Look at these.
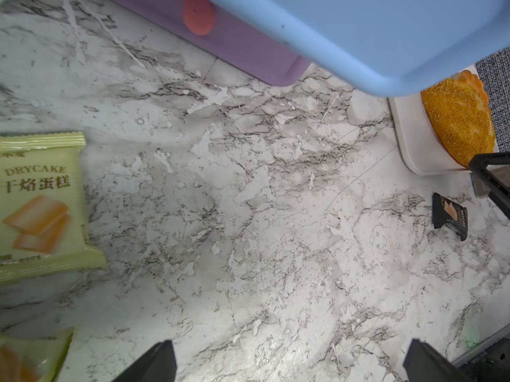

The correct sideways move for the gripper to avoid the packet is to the right.
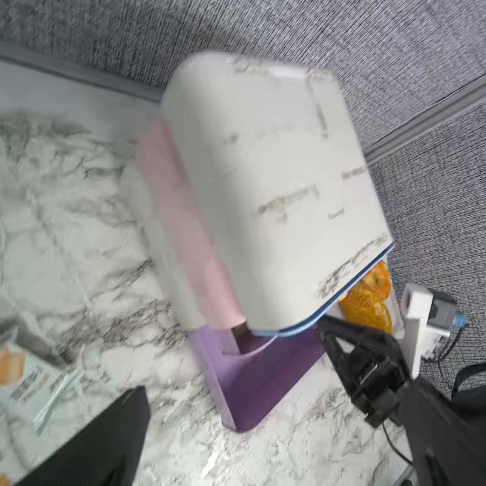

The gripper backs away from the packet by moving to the right.
